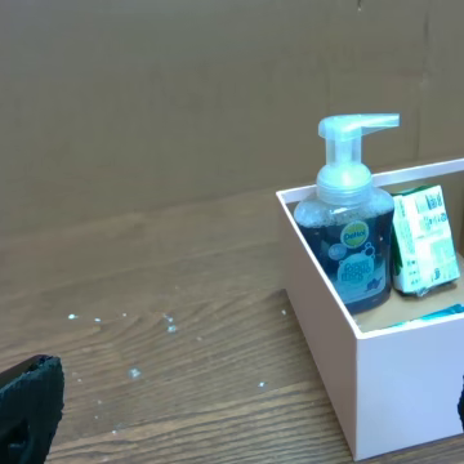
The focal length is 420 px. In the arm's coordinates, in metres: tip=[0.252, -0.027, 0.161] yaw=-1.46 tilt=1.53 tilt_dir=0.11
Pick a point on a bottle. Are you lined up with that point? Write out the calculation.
Bottle: pixel (344, 214)
Going straight down, the gripper lands: below the picture
Error right in the picture: about 0.058 m
Error up in the picture: about 0.216 m
Picture right, in the arm's axes = (cos(yaw), sin(yaw)) = (cos(-1.46), sin(-1.46)) = (0.111, -0.994)
Picture up, in the arm's axes = (-sin(yaw), cos(yaw)) = (0.994, 0.111)
Move = error right * picture right + error up * picture up = 0.058 * (0.111, -0.994) + 0.216 * (0.994, 0.111) = (0.221, -0.034) m
Goal = tip + move = (0.252, -0.027) + (0.221, -0.034) = (0.473, -0.061) m
Length of the move = sqrt(0.221^2 + (-0.034)^2) = 0.224 m
Lined up (within 0.02 m)? 0.224 >= 0.02, so no
